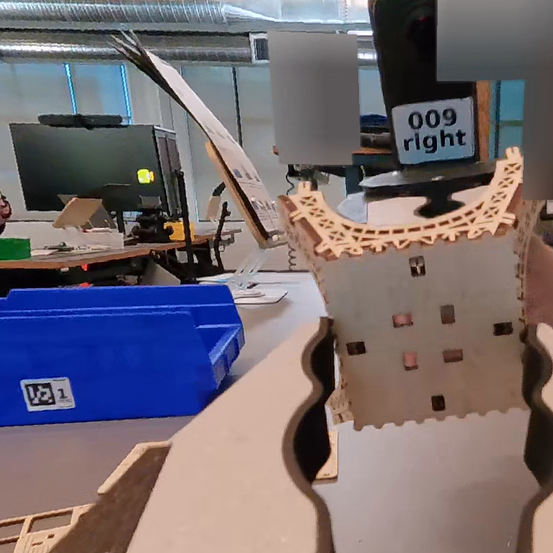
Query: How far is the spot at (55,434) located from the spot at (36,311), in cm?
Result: That's roughly 25.5cm.
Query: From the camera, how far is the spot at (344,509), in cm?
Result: Around 35.8cm.
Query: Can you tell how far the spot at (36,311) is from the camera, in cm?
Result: Depth: 78.3cm.
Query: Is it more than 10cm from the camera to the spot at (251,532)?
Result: no
